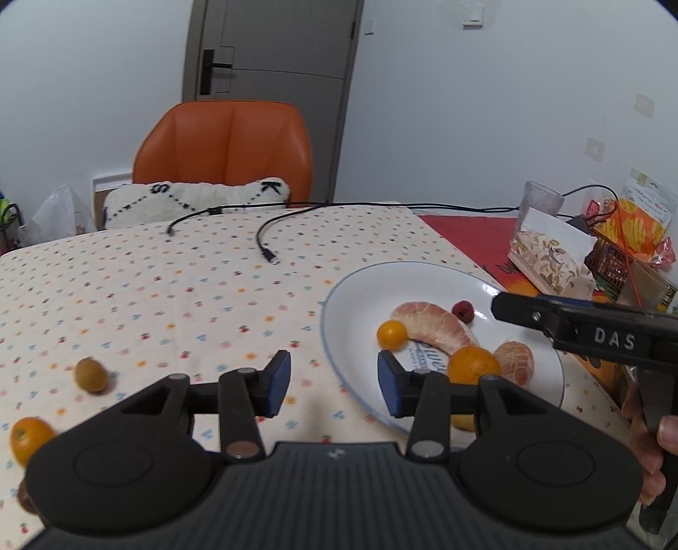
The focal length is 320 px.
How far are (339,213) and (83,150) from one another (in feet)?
4.873

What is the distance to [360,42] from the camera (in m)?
1.333

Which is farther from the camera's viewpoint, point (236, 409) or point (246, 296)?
point (246, 296)

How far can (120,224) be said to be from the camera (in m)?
0.601

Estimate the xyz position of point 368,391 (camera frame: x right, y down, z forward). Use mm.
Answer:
(22, 74, 205)

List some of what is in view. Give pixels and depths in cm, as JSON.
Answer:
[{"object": "brownish fruit", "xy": [91, 375], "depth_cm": 16.6}, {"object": "peeled tangerine", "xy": [515, 362], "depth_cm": 22.4}, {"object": "red fruit", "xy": [463, 311], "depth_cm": 28.0}, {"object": "peeled pomelo segment", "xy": [432, 328], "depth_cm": 26.1}, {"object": "small orange kumquat", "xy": [392, 334], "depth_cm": 24.7}, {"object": "white plate", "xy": [424, 271], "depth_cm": 31.1}]

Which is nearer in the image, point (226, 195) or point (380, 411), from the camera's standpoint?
point (380, 411)

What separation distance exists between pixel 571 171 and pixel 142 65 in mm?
1739

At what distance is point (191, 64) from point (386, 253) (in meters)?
1.432

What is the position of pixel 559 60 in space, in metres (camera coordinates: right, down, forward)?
(0.617, -0.617, 0.538)

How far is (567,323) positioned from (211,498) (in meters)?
0.169

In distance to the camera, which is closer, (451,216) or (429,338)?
(429,338)

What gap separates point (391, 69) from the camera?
1.182 m

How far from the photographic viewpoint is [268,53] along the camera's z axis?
1.242m

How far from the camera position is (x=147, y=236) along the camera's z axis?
36.6cm

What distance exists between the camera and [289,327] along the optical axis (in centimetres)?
26.9

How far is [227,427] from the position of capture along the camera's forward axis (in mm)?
68

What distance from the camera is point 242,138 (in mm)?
738
